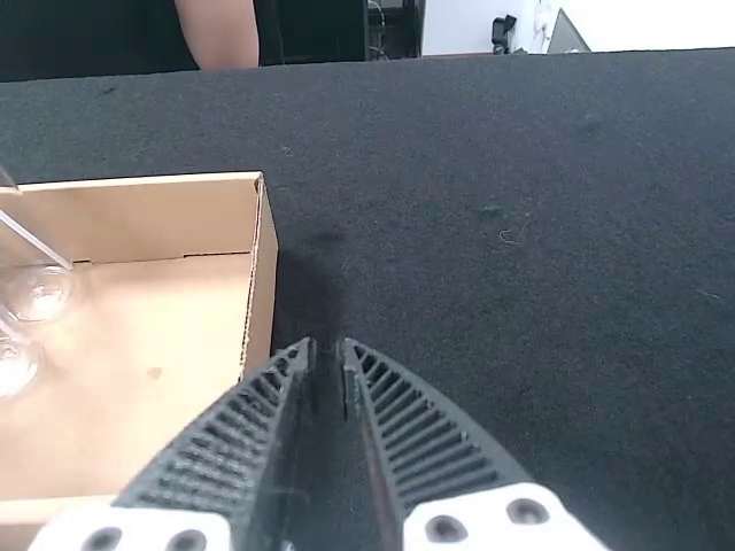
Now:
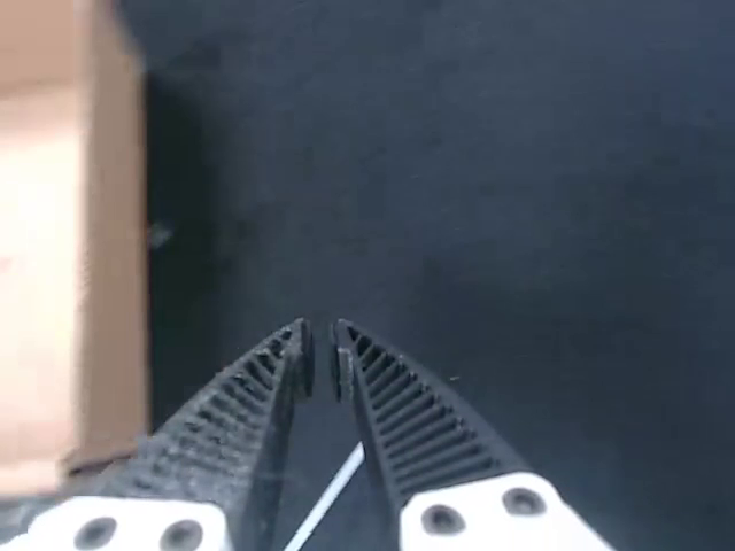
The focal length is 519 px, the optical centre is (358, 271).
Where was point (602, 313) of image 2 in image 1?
[670, 426]
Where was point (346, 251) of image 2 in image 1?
[432, 357]
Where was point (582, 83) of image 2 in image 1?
[627, 243]
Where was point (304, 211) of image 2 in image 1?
[397, 324]
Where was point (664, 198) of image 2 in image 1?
[712, 332]
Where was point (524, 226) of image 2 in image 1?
[589, 347]
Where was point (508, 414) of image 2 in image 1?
[589, 515]
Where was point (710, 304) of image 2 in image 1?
out of view
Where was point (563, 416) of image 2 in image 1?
[643, 520]
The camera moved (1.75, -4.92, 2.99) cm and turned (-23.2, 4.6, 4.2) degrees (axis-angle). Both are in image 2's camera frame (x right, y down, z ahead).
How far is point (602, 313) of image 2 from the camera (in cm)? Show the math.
In image 1: (670, 426)
Lens distortion: small
Corrected for the turn = (670, 426) rotated by (23.2, -4.6, -4.2) degrees = (610, 189)
Disparity in y = 189 − 313 = -124 px
Pixels from centre = 189 − 271 = -82 px
Depth = (focal length × move down − pixels from centre × move ahead) ÷ disparity = (519 × (-4.92) − (-82) × 2.99) ÷ (-124) = (-2553.48 − (-245.18)) ÷ (-124) = -2308.3 ÷ (-124) = 18.6 cm
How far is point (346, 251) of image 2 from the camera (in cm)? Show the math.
In image 1: (432, 357)
Lens distortion: small
Corrected for the turn = (432, 357) rotated by (23.2, -4.6, -4.2) degrees = (389, 140)
Disparity in y = 140 − 251 = -111 px
Pixels from centre = 140 − 271 = -131 px
Depth = (focal length × move down − pixels from centre × move ahead) ÷ disparity = (519 × (-4.92) − (-131) × 2.99) ÷ (-111) = (-2553.48 − (-391.69)) ÷ (-111) = -2161.79 ÷ (-111) = 19.5 cm
